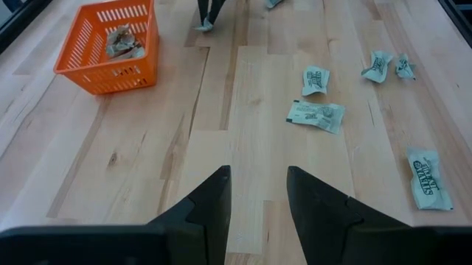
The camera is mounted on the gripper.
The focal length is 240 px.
**Question:** How far in the gripper's pointing direction does the packets near (x=316, y=116) lie beyond the fingertips? (in cm) A rough figure will do.
**Answer:** approximately 16 centimeters

**Question:** Find the left/right offset of the packets near (x=316, y=116) relative to the tips of the gripper. (in cm) A rough figure will do.
**Answer:** 8 centimeters to the right

